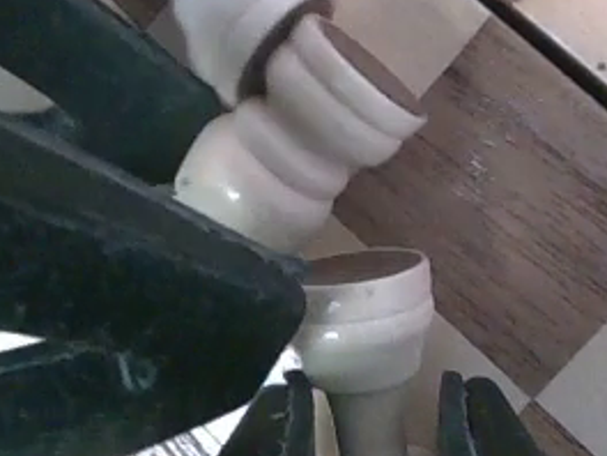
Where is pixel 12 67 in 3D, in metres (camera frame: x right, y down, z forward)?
(-0.028, -0.015, 0.087)

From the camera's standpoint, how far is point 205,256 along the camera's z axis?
0.07 m

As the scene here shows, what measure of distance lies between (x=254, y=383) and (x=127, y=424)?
1.2 centimetres

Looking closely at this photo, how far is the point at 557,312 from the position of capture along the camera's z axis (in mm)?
97

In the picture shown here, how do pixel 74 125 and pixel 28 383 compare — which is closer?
pixel 28 383

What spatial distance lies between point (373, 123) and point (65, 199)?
37 millimetres

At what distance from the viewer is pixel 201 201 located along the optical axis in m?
0.09

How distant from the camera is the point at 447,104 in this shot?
98mm

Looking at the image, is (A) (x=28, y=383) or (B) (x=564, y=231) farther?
(B) (x=564, y=231)

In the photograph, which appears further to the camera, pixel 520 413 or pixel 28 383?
pixel 520 413

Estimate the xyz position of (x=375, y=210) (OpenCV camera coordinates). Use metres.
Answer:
(0.008, -0.002, 0.101)

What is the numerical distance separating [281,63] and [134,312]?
0.104ft

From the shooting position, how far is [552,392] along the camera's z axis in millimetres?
98

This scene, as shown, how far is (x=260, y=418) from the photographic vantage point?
0.273 ft

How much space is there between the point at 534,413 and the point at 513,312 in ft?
0.04

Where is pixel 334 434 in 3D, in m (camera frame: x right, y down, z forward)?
(0.003, 0.021, 0.096)

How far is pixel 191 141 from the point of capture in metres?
0.10

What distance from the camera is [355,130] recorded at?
8.6 cm

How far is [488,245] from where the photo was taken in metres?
0.10
